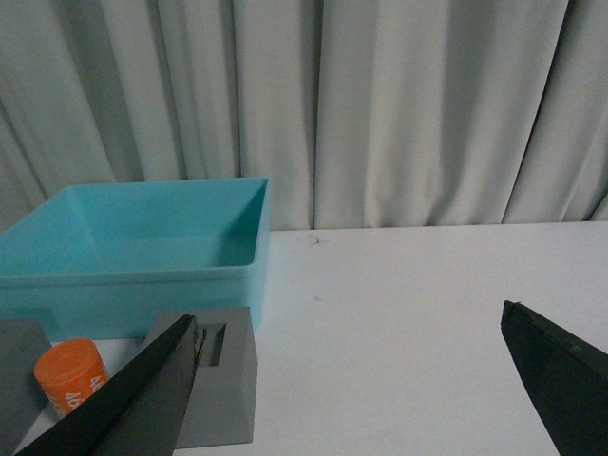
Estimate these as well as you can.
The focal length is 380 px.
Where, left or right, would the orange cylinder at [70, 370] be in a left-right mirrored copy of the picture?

right

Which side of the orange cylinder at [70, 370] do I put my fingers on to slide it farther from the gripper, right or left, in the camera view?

right

